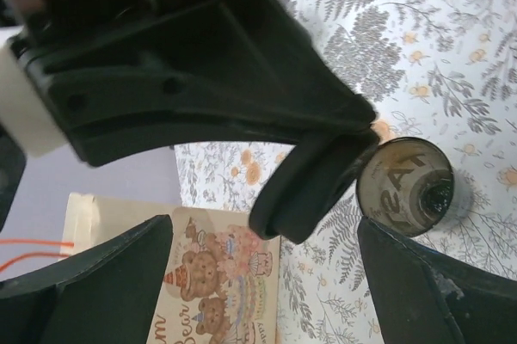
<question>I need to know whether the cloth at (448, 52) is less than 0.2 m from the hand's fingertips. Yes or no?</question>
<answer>no</answer>
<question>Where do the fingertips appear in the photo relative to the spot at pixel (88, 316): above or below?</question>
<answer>Above.</answer>
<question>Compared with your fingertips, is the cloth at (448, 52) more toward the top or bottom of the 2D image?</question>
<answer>Top.</answer>
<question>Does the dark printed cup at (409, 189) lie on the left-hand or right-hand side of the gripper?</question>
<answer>right</answer>
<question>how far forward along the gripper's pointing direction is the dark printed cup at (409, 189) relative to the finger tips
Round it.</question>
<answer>Approx. 15 cm.</answer>
